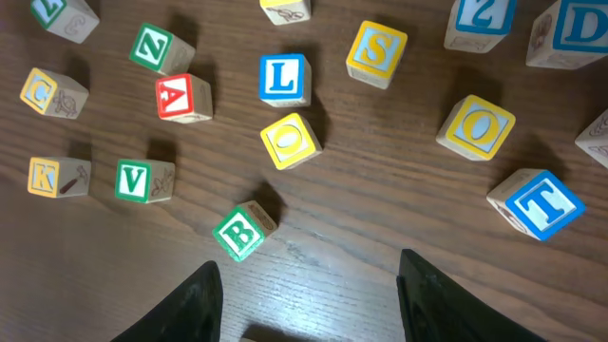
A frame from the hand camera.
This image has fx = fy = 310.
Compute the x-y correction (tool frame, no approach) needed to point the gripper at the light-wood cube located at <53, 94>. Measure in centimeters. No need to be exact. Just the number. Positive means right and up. -20, 2
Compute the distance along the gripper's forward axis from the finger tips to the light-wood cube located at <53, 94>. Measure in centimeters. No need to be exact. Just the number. 18
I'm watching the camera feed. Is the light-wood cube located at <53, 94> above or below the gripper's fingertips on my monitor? above
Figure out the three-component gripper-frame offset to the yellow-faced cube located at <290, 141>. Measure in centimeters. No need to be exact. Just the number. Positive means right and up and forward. -1, 0, 12
